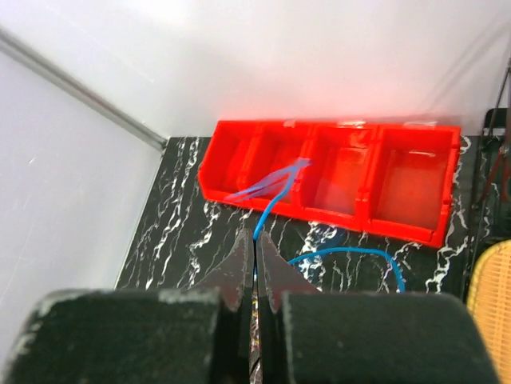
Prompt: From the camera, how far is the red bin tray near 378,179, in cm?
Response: 53.2 centimetres

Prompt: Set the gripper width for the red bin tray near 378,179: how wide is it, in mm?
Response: 183 millimetres

